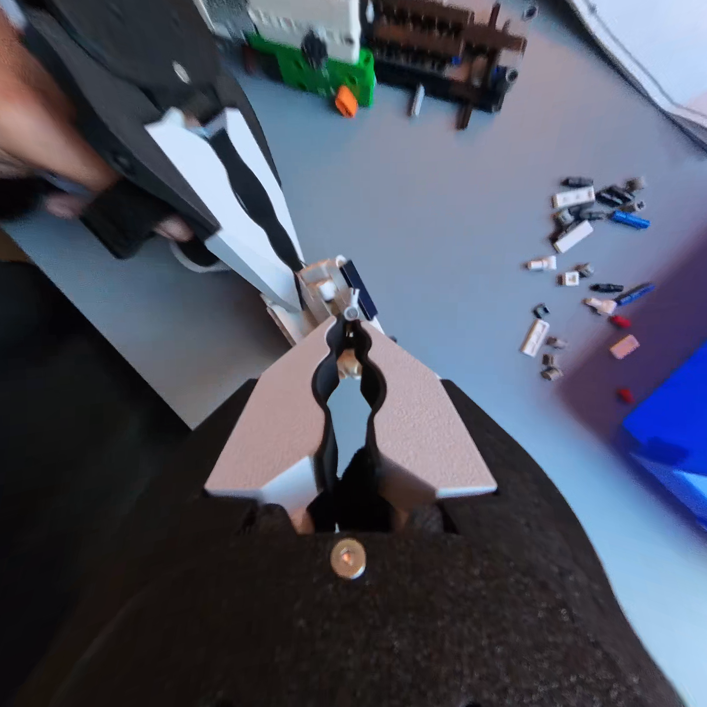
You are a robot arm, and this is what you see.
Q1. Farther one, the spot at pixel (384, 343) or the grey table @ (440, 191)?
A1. grey table @ (440, 191)

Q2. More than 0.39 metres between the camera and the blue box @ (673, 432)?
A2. no

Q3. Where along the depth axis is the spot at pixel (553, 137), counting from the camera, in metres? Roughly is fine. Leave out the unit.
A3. 0.19

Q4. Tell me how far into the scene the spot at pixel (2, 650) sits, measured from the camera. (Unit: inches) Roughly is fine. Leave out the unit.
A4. 6

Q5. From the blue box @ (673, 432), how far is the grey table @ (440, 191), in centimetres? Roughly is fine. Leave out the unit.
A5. 20

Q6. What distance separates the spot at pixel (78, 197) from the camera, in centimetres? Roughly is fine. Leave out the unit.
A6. 16

